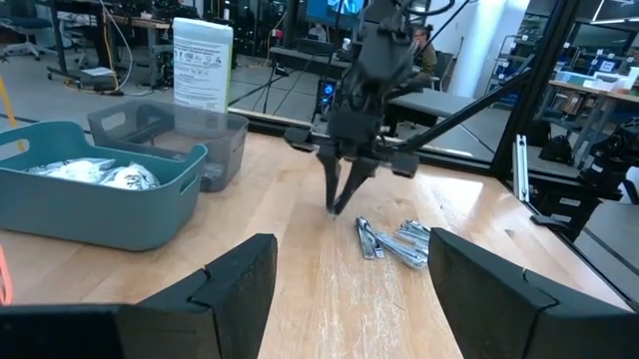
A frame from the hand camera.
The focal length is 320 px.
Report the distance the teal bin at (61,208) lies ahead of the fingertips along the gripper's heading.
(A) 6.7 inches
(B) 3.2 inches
A

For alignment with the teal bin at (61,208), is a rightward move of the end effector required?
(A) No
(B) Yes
A

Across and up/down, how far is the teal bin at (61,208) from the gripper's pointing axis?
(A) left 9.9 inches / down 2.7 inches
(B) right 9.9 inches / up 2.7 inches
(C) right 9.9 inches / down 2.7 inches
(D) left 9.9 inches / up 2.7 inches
A

